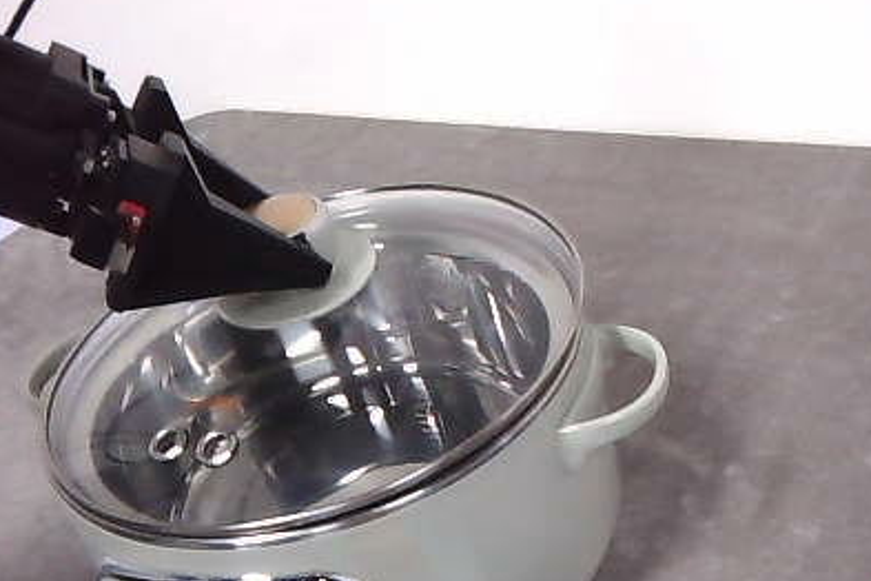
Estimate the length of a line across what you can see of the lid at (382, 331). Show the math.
Physical size ≈ 22.8 cm
Endpoints: (80, 508), (556, 230)
Apparent size = √((556 − 80)² + (508 − 230)²) = 551 px
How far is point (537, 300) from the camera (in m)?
0.45
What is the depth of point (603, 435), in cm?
39.3
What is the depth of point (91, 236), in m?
0.36
